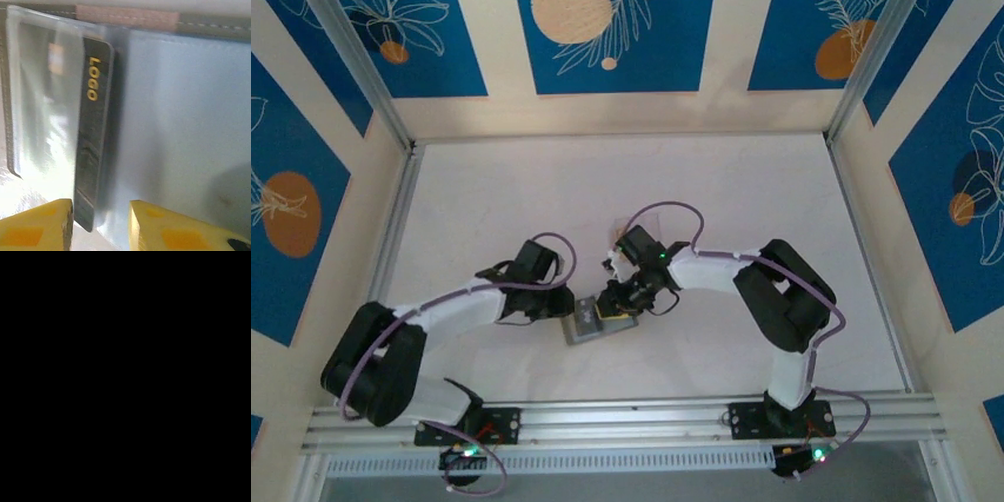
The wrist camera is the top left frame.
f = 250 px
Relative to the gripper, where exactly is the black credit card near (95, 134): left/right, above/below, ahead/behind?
Left: 0.1 inches / up: 0.8 inches / forward: 0.8 inches.
